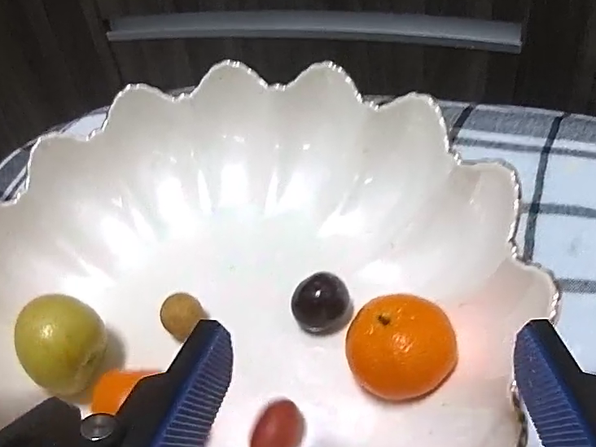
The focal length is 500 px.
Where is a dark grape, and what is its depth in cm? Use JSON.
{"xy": [320, 302], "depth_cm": 22.3}
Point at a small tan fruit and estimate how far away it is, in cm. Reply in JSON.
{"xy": [181, 312], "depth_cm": 22.2}
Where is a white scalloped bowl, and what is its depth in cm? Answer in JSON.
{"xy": [237, 151], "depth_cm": 29.1}
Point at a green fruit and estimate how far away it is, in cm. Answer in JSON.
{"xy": [59, 343], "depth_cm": 18.3}
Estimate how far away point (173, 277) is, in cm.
25.8
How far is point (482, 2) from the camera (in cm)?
53.8
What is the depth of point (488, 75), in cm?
60.3
